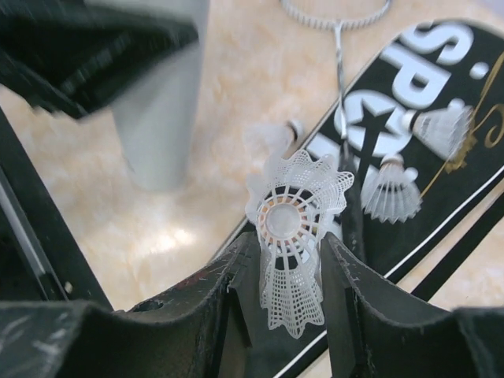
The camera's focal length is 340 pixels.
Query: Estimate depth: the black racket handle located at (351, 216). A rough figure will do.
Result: 0.38 m.
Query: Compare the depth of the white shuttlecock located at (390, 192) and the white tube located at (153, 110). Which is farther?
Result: The white shuttlecock.
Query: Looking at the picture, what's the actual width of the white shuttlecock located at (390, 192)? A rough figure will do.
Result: 0.06 m.
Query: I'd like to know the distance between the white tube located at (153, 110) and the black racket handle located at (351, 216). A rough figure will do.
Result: 0.22 m.
